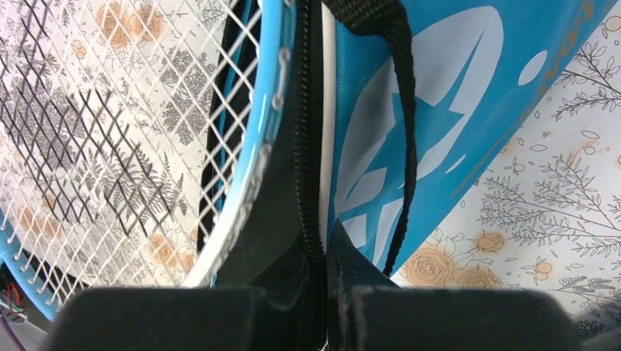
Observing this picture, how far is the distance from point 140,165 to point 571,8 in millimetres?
389

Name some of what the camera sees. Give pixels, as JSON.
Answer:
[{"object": "long blue fabric bag", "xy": [433, 104]}]

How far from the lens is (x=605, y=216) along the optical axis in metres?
0.241

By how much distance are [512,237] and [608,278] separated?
0.243 ft

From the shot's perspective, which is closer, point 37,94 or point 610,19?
point 610,19

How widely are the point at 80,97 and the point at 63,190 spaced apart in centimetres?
12.7

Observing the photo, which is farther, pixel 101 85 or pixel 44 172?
pixel 44 172

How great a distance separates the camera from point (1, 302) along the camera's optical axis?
0.547 m

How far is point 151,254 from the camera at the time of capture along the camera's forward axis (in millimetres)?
414

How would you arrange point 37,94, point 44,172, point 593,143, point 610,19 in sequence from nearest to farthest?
1. point 610,19
2. point 593,143
3. point 37,94
4. point 44,172

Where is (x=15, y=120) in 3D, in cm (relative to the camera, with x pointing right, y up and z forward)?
(-34.6, 6.5, 42.4)

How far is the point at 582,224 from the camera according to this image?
24.8cm

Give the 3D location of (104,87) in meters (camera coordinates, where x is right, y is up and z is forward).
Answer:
(-0.209, 0.090, 0.364)

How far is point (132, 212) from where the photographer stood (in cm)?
40.4

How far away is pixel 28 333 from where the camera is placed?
560 mm

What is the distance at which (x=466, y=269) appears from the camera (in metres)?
0.289

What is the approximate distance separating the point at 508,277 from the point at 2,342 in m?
0.756

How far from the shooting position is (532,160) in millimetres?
248
